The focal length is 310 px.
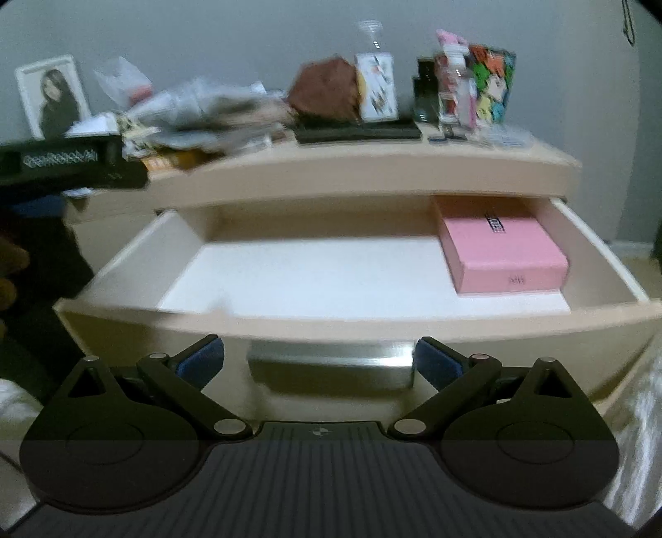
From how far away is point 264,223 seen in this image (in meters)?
0.51

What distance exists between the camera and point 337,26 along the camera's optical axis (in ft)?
1.77

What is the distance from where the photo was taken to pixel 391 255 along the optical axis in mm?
394

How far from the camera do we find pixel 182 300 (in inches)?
14.43

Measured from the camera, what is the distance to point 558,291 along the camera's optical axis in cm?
28.8

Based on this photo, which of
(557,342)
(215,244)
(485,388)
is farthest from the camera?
(215,244)

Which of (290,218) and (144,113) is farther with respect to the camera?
(290,218)

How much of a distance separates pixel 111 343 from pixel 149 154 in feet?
1.50

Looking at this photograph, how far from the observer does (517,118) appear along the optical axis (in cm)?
58.6

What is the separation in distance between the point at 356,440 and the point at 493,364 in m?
0.06

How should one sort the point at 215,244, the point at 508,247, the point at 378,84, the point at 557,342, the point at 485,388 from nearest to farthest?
the point at 485,388 → the point at 557,342 → the point at 508,247 → the point at 378,84 → the point at 215,244

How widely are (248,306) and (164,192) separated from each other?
201mm

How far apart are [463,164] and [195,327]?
31.2 centimetres

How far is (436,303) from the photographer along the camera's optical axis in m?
0.31

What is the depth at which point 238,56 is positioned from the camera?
0.60m

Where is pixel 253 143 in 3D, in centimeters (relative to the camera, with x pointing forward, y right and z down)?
(40.6, -9.8, -17.1)

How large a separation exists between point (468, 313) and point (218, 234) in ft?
1.32

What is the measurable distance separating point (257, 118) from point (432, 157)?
0.794 ft

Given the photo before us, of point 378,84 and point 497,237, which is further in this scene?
point 378,84

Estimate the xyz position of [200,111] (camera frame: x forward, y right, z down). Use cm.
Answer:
(33.4, -15.3, -19.2)

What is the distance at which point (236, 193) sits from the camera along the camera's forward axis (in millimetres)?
370

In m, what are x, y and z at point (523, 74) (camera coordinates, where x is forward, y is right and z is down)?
(0.517, 0.484, -0.455)

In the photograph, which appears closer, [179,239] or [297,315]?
[297,315]
